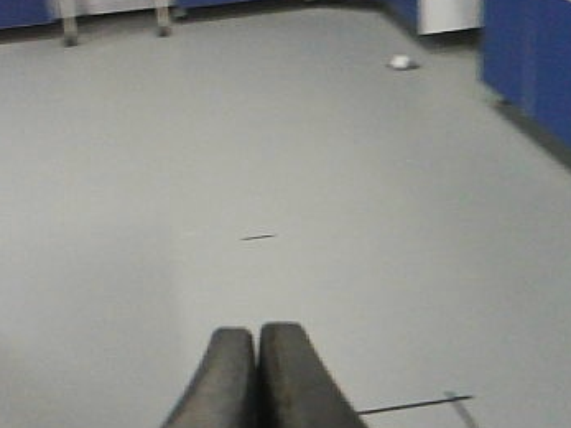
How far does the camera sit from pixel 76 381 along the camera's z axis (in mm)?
1689

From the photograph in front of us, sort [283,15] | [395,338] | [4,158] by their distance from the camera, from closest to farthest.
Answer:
[395,338], [4,158], [283,15]

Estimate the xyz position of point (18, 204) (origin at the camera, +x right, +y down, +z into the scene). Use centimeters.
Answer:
(-82.1, -2.8, 248.4)

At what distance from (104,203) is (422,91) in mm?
1330

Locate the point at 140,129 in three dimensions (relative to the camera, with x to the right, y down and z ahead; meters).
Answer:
(-0.538, -0.314, 2.987)

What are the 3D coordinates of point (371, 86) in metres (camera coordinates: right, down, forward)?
(0.336, -0.503, 3.197)

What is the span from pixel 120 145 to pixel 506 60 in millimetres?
1347

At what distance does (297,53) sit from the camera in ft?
12.068

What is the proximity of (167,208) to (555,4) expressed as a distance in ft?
4.094

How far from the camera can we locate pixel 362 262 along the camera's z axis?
6.684 feet

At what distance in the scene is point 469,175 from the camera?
2.427 m

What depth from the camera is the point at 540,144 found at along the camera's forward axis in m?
2.575

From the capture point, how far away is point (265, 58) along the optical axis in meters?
3.667

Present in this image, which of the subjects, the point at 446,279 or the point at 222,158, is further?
the point at 222,158

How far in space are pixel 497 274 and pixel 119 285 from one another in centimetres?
91.4

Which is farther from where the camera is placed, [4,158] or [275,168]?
[4,158]

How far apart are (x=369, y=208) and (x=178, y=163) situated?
0.718 metres

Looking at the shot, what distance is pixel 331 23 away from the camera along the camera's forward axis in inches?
161.50

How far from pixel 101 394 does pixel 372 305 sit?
2.068 feet

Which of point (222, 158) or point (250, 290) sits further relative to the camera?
point (222, 158)

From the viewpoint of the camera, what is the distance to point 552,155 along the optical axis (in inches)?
98.19

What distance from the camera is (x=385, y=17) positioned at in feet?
13.467

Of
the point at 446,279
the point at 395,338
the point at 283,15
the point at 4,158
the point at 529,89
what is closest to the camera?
the point at 395,338
